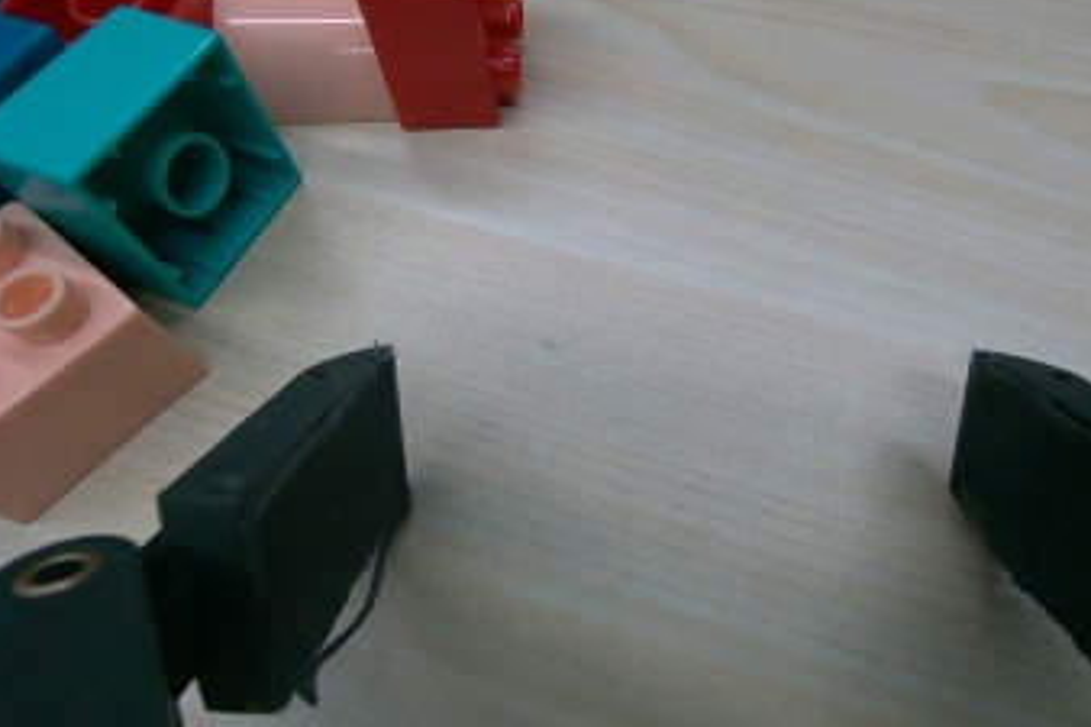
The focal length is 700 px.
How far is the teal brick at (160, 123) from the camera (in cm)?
10.4
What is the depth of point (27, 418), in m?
0.091
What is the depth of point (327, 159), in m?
0.134
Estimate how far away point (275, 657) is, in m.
0.062
